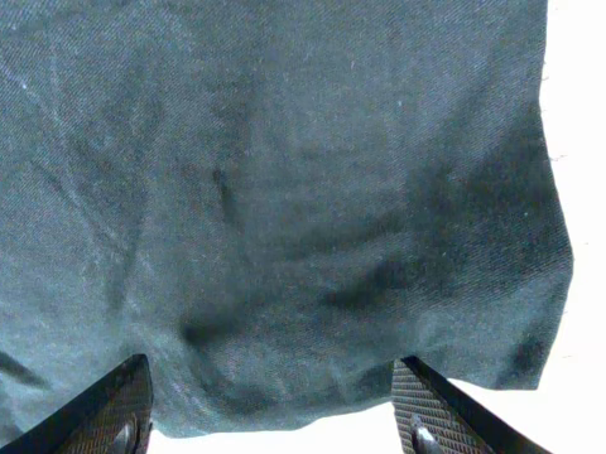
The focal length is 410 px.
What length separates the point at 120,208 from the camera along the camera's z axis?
0.322ft

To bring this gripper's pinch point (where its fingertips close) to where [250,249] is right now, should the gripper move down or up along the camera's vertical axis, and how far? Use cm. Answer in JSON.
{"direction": "up", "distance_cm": 2.9}

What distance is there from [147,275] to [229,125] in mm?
47

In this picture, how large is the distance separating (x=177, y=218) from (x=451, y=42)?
7.0cm

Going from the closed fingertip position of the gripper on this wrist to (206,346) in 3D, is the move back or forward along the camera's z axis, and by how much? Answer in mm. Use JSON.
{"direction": "forward", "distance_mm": 22}

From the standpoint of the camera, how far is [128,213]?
99 millimetres

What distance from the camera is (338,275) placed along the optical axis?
0.349 ft

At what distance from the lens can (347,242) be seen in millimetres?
102

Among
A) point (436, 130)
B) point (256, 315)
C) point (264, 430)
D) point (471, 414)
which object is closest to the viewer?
point (471, 414)

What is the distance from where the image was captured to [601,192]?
9.0 centimetres

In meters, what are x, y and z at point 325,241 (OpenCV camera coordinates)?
(0.005, 0.004, 0.102)

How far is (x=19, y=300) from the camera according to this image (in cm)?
11.1

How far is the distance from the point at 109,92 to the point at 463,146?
77 mm

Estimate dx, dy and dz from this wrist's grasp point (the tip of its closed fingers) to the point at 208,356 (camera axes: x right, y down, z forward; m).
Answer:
(-0.022, 0.003, 0.023)

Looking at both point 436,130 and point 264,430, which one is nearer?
point 436,130

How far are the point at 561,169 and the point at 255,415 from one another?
0.109 metres

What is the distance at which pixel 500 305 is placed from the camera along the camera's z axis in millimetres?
106

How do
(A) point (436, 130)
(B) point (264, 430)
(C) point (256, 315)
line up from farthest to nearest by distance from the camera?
1. (B) point (264, 430)
2. (C) point (256, 315)
3. (A) point (436, 130)

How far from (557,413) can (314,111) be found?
0.113 metres

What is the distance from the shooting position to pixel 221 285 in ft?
0.355

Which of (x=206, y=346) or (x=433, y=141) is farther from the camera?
(x=206, y=346)

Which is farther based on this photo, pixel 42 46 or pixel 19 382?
pixel 19 382

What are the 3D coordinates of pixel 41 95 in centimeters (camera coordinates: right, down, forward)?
(-5.8, -2.9, 8.7)

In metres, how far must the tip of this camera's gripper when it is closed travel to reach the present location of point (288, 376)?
0.028

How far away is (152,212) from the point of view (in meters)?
0.098

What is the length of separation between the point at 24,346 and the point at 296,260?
8.8 cm

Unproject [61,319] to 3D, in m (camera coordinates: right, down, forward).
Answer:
(-0.070, 0.027, 0.114)
